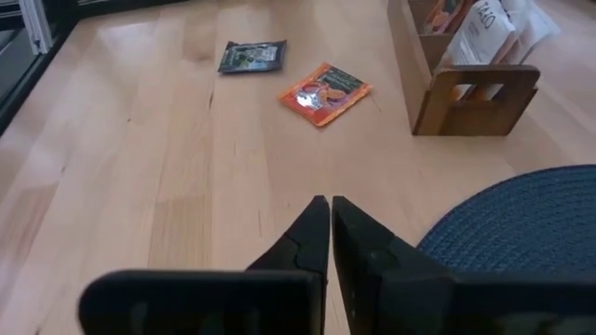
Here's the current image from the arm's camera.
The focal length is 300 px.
What is the distance between the camera and the spot at (160, 142)?
287 mm

From the camera's point of view, how much farther is the spot at (15, 37) than the spot at (397, 80)?
152 mm

How far away does the spot at (88, 167) sit from the point where this was shot?
275 mm

Out of the spot at (147, 215) and the spot at (421, 27), which is closer in?
the spot at (147, 215)

How far into the scene is the spot at (330, 26), counting from the camera?
398 mm

